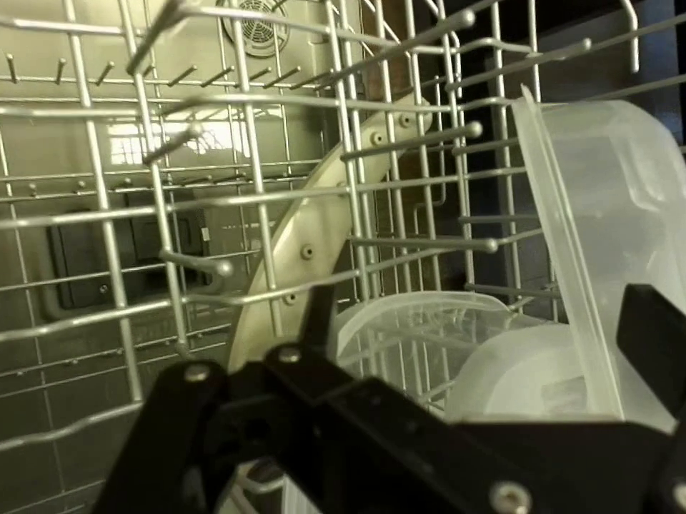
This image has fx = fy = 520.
range to the large translucent bowl at <616, 193>: 7.8 in
distance from camera to the spot at <678, 162>: 7.9 in
the spot at <555, 473> z distance from camera: 3.2 in
d(the large translucent bowl at <616, 193>, the spot at <612, 223>): 0.5 in
estimated depth of the spot at <243, 353>: 11.2 in
the spot at <612, 223> vs the spot at <314, 299> closest: The spot at <314, 299>
the spot at <595, 344> depth (from camera): 7.8 in
